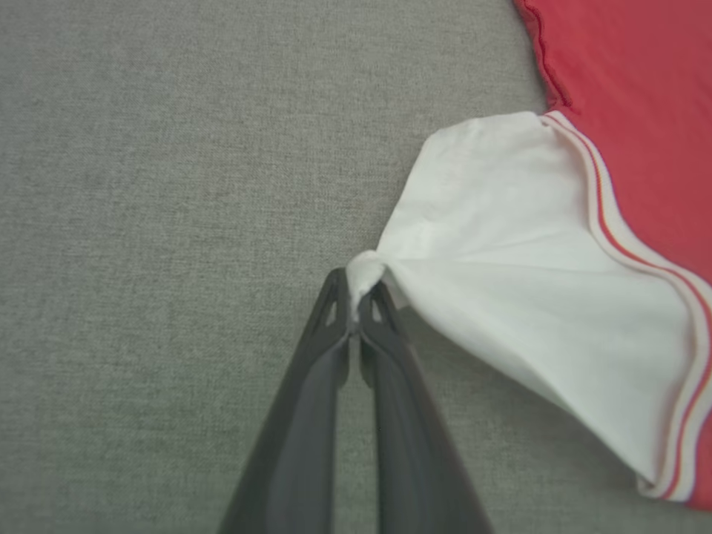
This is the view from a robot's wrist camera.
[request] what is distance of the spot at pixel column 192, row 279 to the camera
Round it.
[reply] ~5 inches
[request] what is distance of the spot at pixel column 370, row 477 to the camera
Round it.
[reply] ~5 inches
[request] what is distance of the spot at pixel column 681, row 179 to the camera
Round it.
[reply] ~7 inches
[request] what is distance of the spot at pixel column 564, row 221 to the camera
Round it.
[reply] ~6 inches
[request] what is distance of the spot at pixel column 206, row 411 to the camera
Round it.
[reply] ~4 inches
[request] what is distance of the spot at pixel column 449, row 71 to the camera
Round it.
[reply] ~7 inches
